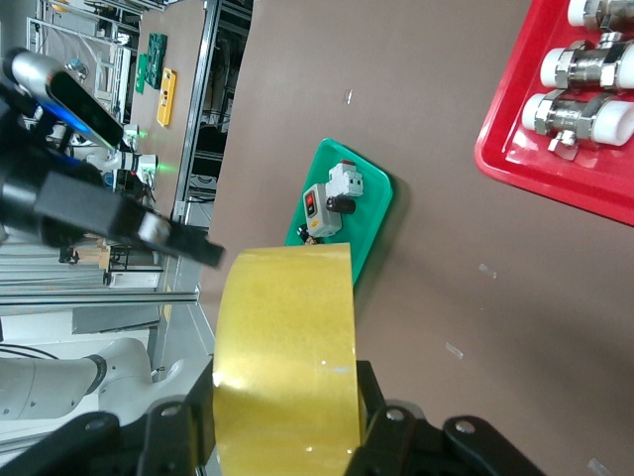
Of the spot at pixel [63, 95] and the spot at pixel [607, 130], the spot at pixel [607, 130] is lower.
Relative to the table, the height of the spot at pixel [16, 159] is 50.3 cm.
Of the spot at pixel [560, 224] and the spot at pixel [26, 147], the spot at pixel [26, 147] is higher.
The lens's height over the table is 47.3 cm.
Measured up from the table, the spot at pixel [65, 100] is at 47.9 cm.
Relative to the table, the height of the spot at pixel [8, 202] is 50.6 cm.
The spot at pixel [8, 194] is 50.6 cm above the table.
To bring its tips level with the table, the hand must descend 38.8 cm.
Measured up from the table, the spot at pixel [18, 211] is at 50.0 cm.
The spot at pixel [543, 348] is 0.0 cm above the table.
